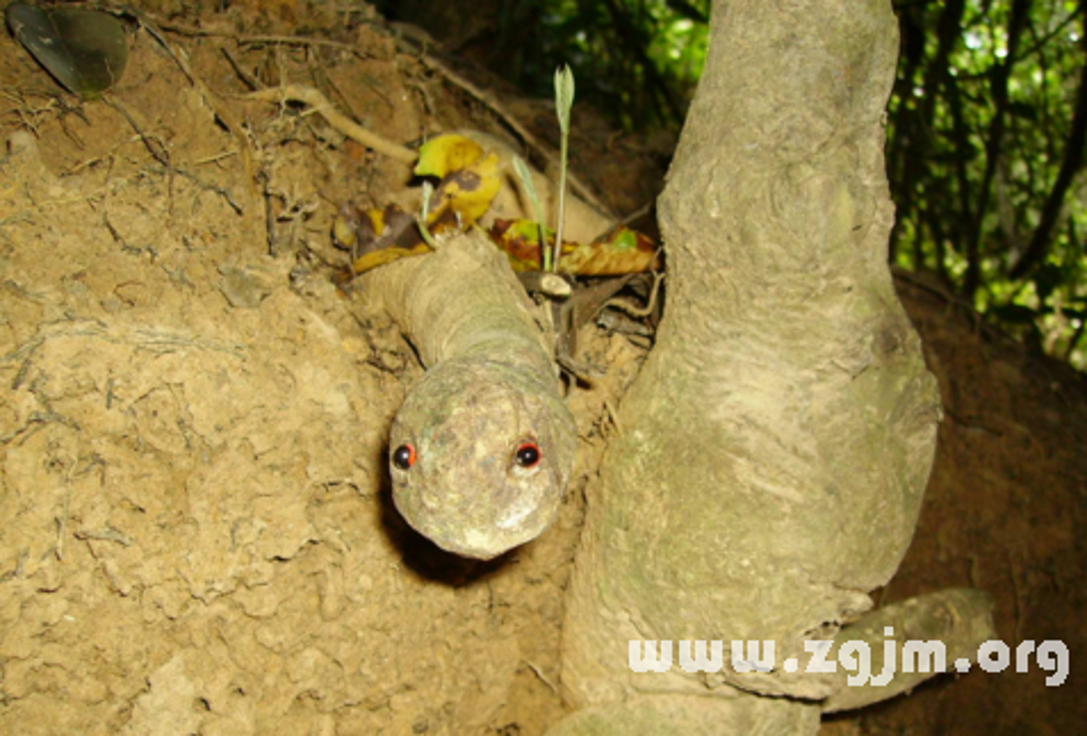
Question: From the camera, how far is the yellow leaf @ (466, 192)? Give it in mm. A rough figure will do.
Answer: 399

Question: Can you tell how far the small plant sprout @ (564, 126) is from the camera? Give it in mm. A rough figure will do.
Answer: 399

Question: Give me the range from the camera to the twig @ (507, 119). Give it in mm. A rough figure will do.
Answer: 505

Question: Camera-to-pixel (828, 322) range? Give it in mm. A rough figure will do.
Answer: 363

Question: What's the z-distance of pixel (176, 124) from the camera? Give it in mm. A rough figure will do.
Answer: 396

